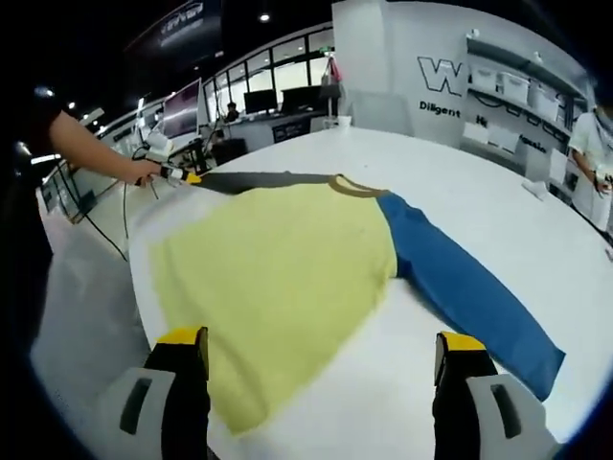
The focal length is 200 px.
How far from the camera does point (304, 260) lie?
0.259m

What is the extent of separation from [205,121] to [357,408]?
6.644 m

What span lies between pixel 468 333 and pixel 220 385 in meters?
0.256

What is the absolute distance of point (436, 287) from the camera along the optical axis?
20.4cm

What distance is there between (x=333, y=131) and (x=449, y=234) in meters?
0.874

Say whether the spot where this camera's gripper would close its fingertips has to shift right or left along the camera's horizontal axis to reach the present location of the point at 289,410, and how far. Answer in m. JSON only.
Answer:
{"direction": "left", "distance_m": 0.035}

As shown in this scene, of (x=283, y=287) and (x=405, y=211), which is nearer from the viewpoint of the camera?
(x=283, y=287)

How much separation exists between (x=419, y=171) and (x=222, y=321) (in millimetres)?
562

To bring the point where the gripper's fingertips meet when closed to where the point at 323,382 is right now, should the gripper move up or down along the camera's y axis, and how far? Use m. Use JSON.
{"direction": "down", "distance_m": 0.070}

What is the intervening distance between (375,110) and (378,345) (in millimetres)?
1325

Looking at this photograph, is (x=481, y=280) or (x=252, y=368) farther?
(x=481, y=280)

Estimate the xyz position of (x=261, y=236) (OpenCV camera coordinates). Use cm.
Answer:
(-8.7, -0.5, 30.3)

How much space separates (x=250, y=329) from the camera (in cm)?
18.6

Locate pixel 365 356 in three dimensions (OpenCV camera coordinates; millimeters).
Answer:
(44, 109, 162)

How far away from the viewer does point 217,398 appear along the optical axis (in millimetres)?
127

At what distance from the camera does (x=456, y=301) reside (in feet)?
0.615

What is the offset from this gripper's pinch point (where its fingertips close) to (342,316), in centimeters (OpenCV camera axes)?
(1.4, 2.3, 6.8)

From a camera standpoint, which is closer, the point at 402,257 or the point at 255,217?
the point at 402,257

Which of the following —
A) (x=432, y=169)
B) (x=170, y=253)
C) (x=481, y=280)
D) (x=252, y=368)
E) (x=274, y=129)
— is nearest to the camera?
(x=252, y=368)

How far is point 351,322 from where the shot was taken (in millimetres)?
190

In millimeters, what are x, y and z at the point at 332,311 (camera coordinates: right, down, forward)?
(16, 75, 200)

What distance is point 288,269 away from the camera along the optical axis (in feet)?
0.812

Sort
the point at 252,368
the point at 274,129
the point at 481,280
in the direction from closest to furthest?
the point at 252,368, the point at 481,280, the point at 274,129

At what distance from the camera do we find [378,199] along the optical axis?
36.2 cm

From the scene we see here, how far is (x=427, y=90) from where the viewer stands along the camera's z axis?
1677 mm

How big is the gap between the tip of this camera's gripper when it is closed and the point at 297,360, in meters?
0.071

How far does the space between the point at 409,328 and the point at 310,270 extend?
0.132 meters
